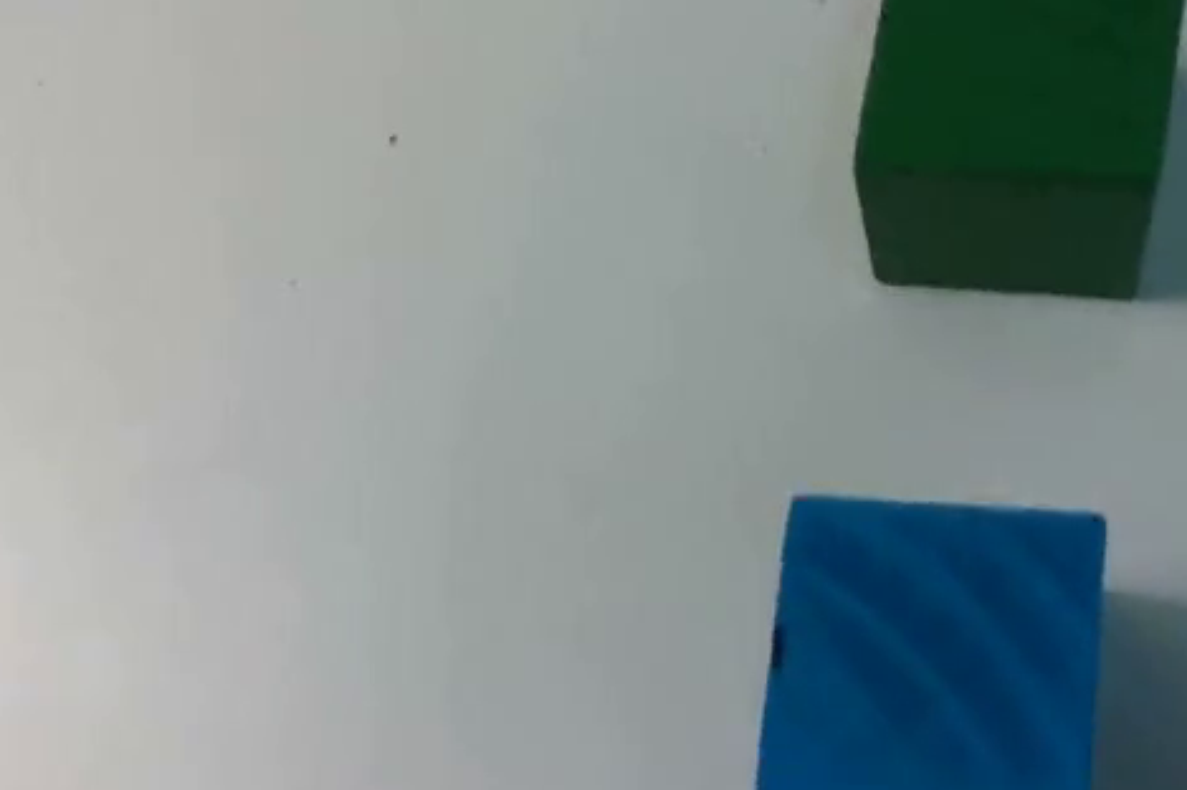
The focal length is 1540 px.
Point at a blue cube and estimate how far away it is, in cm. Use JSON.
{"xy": [935, 669], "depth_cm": 23.5}
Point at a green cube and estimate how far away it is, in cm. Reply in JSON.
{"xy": [1023, 122], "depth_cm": 25.5}
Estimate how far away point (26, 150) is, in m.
0.367
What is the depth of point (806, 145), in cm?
31.7
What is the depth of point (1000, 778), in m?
0.229
